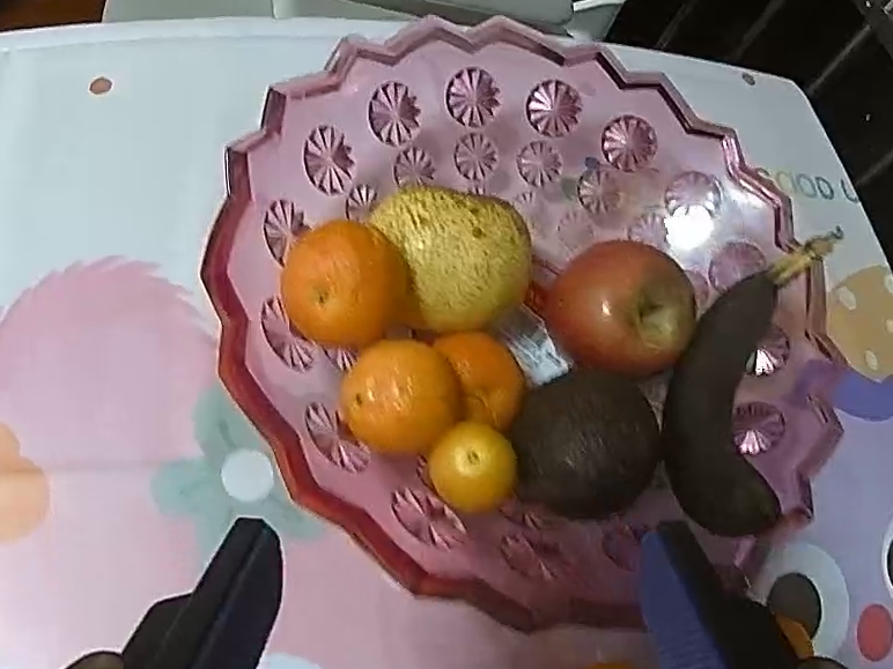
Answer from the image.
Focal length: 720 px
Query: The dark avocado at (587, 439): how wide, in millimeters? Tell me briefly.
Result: The width across the dark avocado at (587, 439) works out to 53 millimeters.
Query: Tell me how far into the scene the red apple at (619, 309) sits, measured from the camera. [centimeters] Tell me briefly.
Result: Seen from the camera, the red apple at (619, 309) lies at a depth of 28.5 centimeters.
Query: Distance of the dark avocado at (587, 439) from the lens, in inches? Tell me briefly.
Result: The camera sees the dark avocado at (587, 439) at a depth of 9.4 inches.
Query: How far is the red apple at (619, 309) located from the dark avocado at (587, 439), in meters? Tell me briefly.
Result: Straight-line distance, the red apple at (619, 309) to the dark avocado at (587, 439): 0.069 meters.
